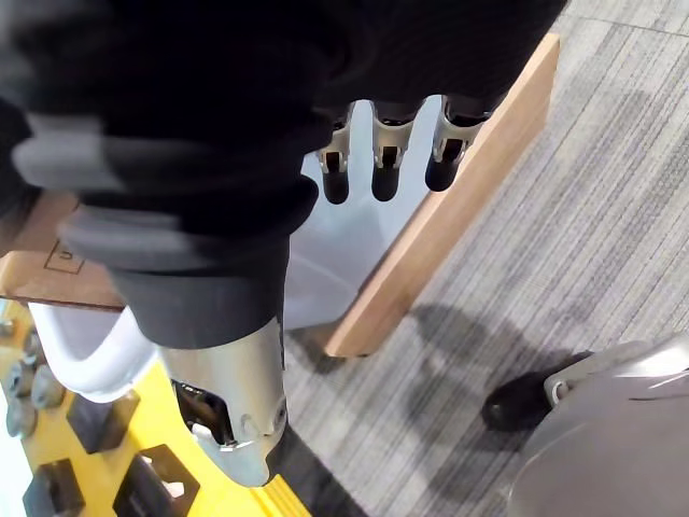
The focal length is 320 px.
Please tell me the depth of point (x=385, y=98) as seen from the camera. I need it in cm. Answer: 6.9 cm
Compared with point (x=575, y=500), is point (x=239, y=419) farther from the camera? Return a boolean. Answer: false
Could you estimate how far point (x=607, y=86) is from the camera (cm)? Answer: 54.1 cm
Depth of point (x=585, y=254) from the viewer (cm)? Answer: 51.6 cm
